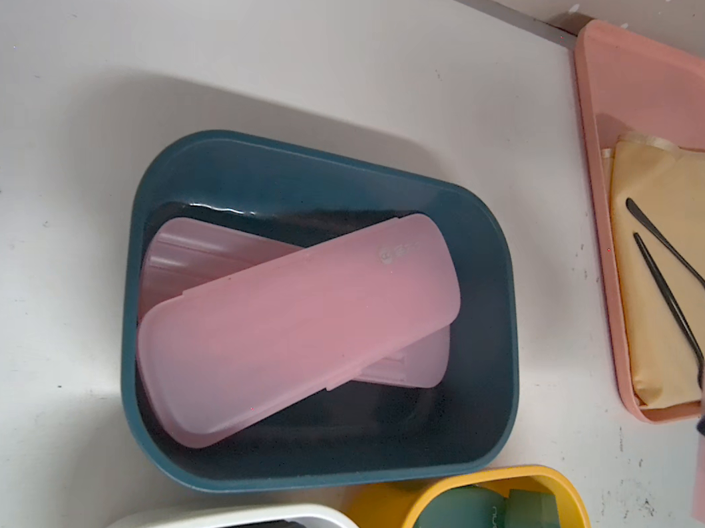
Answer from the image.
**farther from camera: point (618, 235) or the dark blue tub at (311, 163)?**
Point (618, 235), I'd say.

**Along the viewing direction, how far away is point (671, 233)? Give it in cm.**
That's 57.6 centimetres.

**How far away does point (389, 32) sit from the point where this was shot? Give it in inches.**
The depth is 15.8 inches.

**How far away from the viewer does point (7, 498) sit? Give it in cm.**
Roughly 18.7 centimetres.

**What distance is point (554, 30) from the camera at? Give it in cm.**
55.9 centimetres, roughly.

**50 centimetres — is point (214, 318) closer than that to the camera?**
Yes

